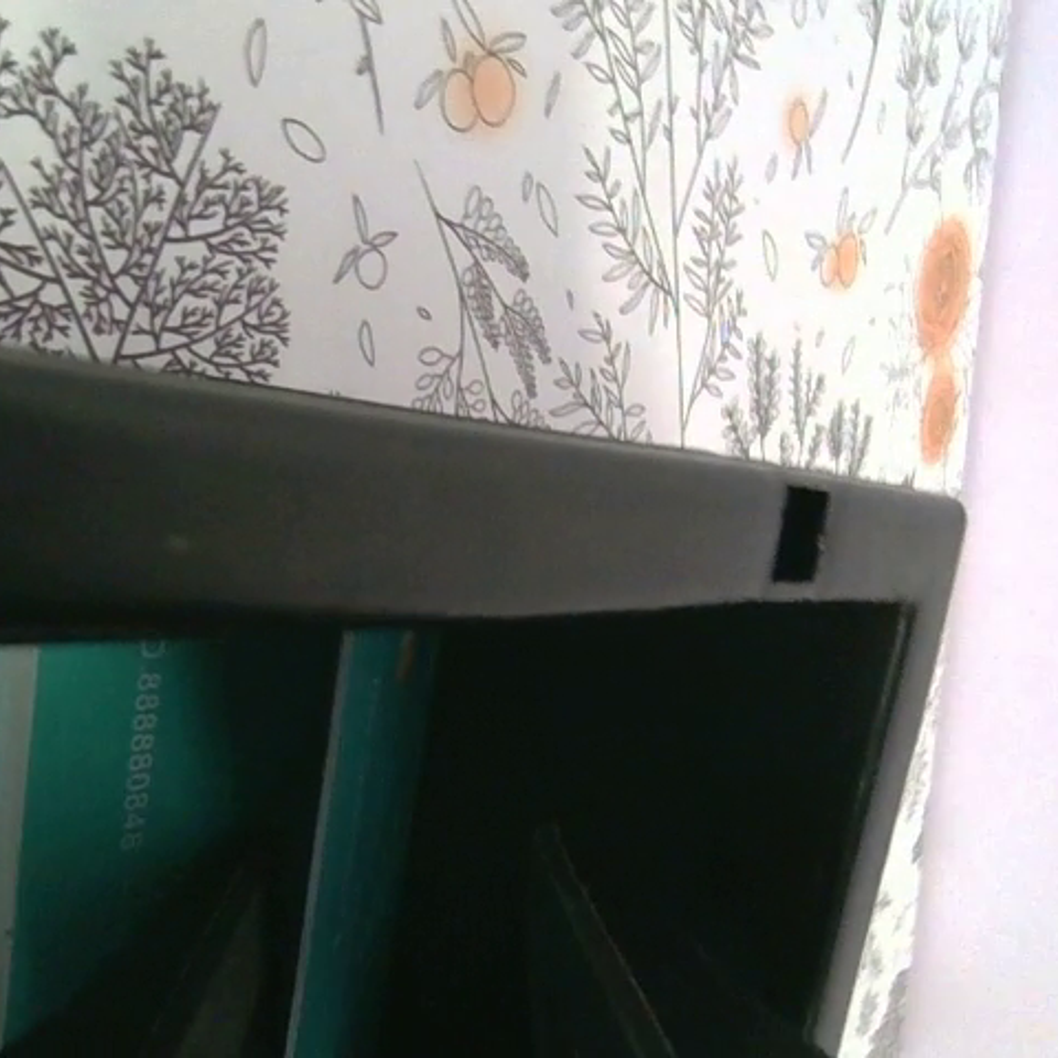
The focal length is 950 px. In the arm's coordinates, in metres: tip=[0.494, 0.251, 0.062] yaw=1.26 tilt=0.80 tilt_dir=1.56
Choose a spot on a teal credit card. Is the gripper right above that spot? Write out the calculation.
Teal credit card: pixel (384, 737)
Spot straight below the gripper: (294, 801)
Offset right in the picture ≈ 0.014 m
Offset up in the picture ≈ 0.003 m
Picture right, in the arm's axes = (cos(yaw), sin(yaw)) = (cos(1.26), sin(1.26)) = (0.306, 0.952)
Picture up, in the arm's axes = (-sin(yaw), cos(yaw)) = (-0.952, 0.306)
Move = offset right * picture right + offset up * picture up = 0.014 * (0.306, 0.952) + 0.003 * (-0.952, 0.306) = (0.001, 0.014) m
New position = tip + move = (0.494, 0.251) + (0.001, 0.014) = (0.495, 0.265) m
Length of the move = sqrt(0.001^2 + 0.014^2) = 0.014 m
Lined up (within 0.02 m)? 0.014 < 0.02, so yes
